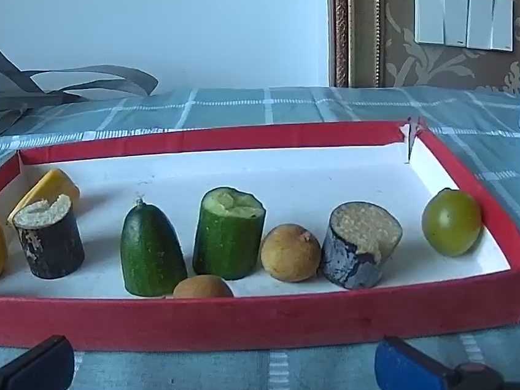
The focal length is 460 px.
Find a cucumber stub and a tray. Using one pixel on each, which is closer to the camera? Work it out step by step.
Cucumber stub: at (232, 218), depth ≈ 22.0 cm
Tray: at (303, 168), depth ≈ 33.2 cm
Depths: 22.0 < 33.2
Closer: cucumber stub
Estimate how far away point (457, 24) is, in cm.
57.7
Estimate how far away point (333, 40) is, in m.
0.60
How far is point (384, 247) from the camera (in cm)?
20.1
